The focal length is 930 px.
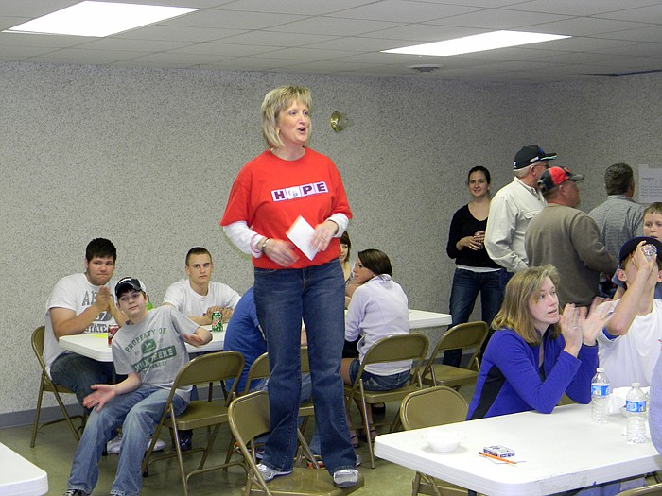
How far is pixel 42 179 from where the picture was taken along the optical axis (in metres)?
6.32

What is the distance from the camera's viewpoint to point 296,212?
336 centimetres

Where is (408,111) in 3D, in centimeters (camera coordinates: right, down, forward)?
(66, -117, 795)

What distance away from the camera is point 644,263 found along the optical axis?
12.3 feet

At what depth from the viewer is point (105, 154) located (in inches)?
258

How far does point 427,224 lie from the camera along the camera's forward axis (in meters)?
8.12

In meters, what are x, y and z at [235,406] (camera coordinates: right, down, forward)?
(-0.35, 0.58, 3.42)

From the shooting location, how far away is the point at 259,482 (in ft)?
11.0

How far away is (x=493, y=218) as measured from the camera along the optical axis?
21.0 ft

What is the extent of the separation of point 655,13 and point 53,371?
3921 mm

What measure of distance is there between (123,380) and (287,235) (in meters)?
2.27

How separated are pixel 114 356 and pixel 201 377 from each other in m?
0.52

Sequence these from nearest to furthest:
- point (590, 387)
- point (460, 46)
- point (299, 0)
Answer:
point (590, 387) < point (299, 0) < point (460, 46)

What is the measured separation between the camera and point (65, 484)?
4.98 meters

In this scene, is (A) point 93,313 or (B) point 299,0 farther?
(A) point 93,313

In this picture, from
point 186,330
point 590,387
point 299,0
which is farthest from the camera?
point 186,330

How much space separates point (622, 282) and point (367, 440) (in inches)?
78.4

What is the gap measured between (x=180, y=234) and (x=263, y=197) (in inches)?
143

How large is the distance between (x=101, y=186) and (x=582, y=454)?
4.61m

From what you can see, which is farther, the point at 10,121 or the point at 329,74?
the point at 329,74

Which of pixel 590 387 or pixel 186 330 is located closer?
pixel 590 387

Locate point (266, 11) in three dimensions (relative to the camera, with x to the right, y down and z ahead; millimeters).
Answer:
(-306, -1116, 4410)

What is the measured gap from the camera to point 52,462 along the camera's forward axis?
5430 mm
